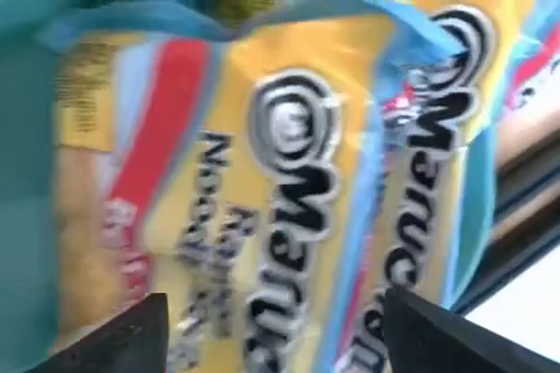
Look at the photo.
Which way should I jog the tool to line it up with the yellow Maruchan packet at 416,219, left or right?

right

What's the camera depth reading for the yellow Maruchan packet at 416,219 in metres?

0.120

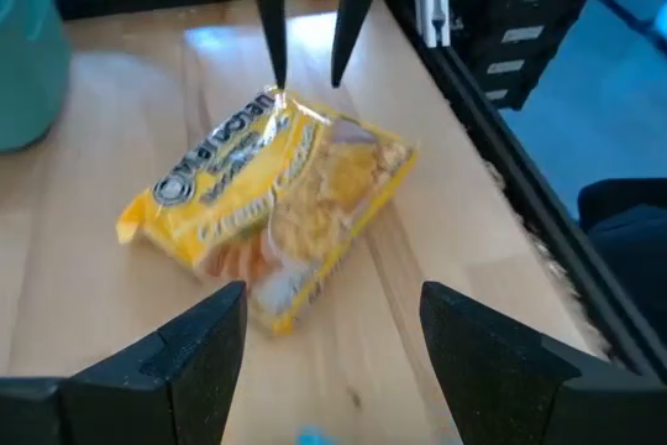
Which way should I jog the tool to line it up with the yellow Creamy Chicken packet at 257,210, left or right?

left

What's the camera depth reading for the yellow Creamy Chicken packet at 257,210 in metres?

0.205

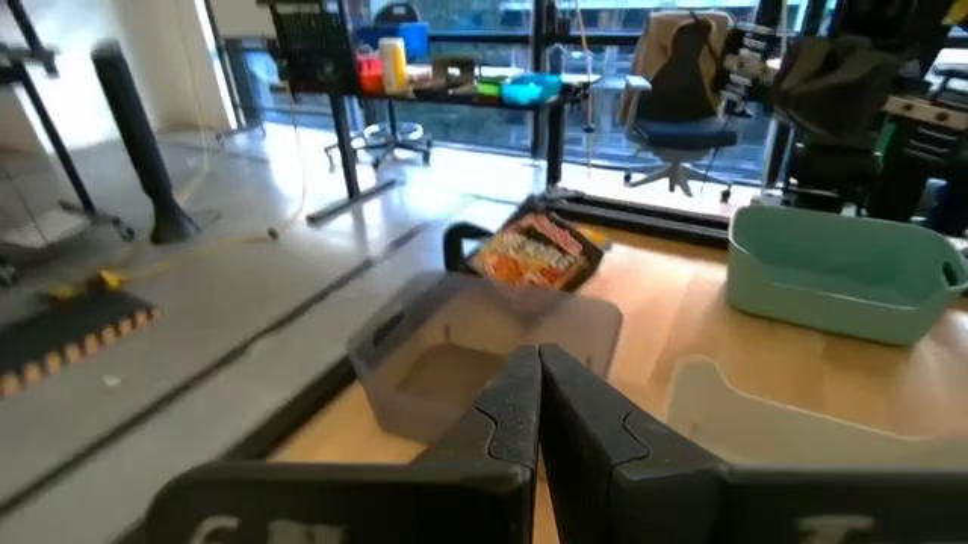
Which way should I jog the tool to line it up with the grey bin at 434,345, left or right?

left

What's the camera depth reading for the grey bin at 434,345 in metres?

0.501

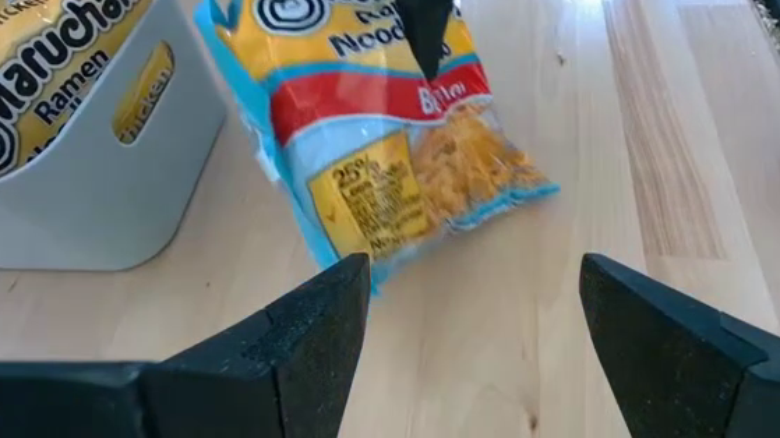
Which way should I jog the tool to line it up with the yellow Maruchan packet at 53,38, left or right?

left

What's the camera depth reading for the yellow Maruchan packet at 53,38 in metres?

0.164

